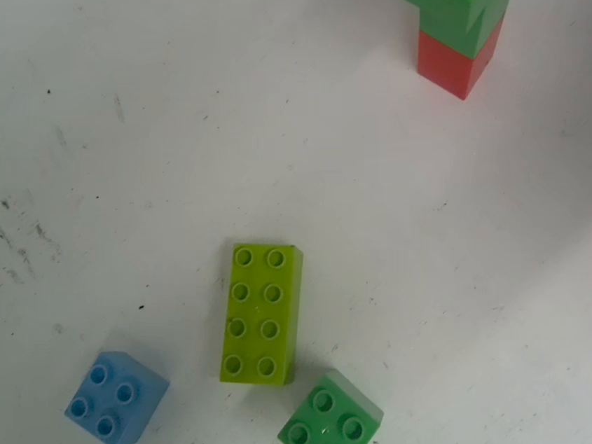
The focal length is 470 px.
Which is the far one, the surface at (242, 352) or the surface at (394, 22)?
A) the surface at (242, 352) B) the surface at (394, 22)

B

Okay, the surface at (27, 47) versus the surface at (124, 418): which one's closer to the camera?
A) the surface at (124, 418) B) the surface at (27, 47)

A

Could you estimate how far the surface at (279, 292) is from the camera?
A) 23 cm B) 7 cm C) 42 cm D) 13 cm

A

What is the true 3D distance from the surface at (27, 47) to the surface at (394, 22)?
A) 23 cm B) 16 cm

A

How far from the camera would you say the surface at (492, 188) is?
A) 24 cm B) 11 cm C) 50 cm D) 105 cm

A

